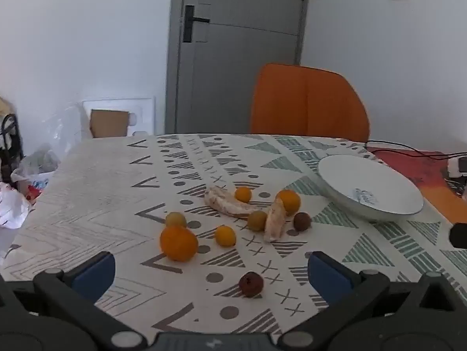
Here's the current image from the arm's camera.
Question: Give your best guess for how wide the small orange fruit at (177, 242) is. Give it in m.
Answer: about 0.042 metres

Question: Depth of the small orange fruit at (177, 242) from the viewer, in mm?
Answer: about 301 millimetres

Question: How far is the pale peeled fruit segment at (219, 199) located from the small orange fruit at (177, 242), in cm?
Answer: about 11.1 centimetres

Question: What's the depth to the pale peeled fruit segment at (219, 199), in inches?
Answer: about 15.5 inches

